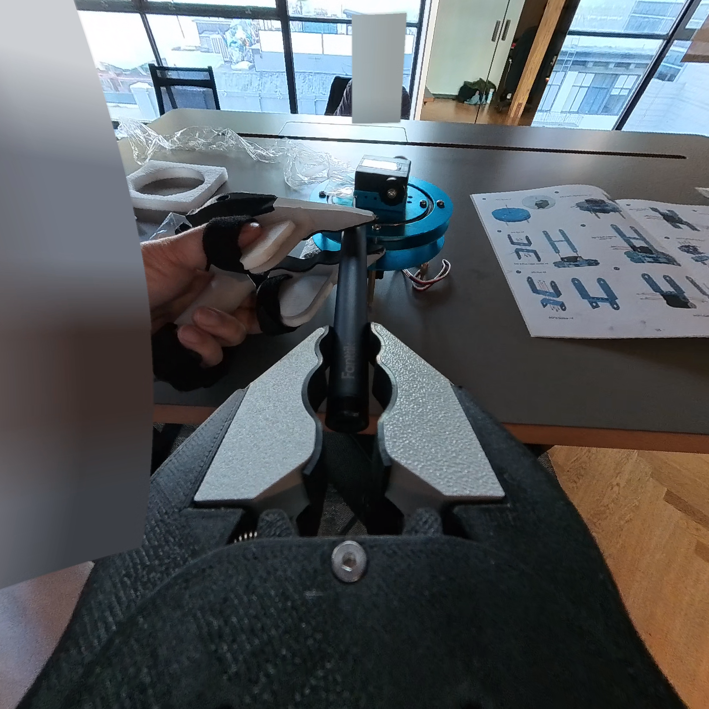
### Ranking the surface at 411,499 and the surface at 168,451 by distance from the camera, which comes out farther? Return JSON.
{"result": "surface at 168,451"}

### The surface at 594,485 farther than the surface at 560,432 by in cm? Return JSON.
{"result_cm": 107.1}

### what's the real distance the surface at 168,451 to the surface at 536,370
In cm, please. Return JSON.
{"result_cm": 140.1}

